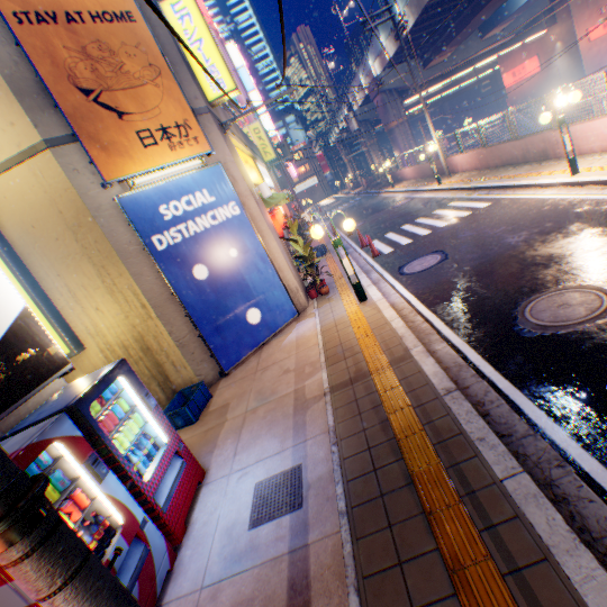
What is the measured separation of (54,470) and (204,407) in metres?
4.00

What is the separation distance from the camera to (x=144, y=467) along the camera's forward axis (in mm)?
4464

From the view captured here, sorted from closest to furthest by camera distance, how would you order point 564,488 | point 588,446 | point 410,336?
point 564,488, point 588,446, point 410,336

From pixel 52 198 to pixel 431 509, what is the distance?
8091 millimetres

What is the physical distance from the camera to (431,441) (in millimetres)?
3856

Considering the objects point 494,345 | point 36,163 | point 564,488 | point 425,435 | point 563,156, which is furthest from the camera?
point 563,156

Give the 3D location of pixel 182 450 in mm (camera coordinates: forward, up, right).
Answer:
(5028, -2003, -1643)

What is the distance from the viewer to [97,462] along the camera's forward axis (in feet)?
11.9

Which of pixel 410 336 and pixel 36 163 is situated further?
pixel 36 163

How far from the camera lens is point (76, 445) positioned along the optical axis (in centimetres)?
355

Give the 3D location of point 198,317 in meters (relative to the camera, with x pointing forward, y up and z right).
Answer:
(8.12, -0.30, -2.32)

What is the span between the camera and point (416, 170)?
27.3m

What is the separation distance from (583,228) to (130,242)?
9.37 meters

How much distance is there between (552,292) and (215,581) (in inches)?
238

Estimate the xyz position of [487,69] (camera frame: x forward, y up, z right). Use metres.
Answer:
(44.94, 30.21, 23.72)

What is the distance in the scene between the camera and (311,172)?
7929 centimetres

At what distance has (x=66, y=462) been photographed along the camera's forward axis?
3.52 metres

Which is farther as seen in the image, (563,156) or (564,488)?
(563,156)

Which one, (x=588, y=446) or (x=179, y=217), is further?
(x=179, y=217)

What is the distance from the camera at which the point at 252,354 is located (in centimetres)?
907

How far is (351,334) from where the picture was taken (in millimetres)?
7352

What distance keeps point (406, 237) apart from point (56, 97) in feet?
35.8

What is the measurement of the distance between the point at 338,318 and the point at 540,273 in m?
4.16
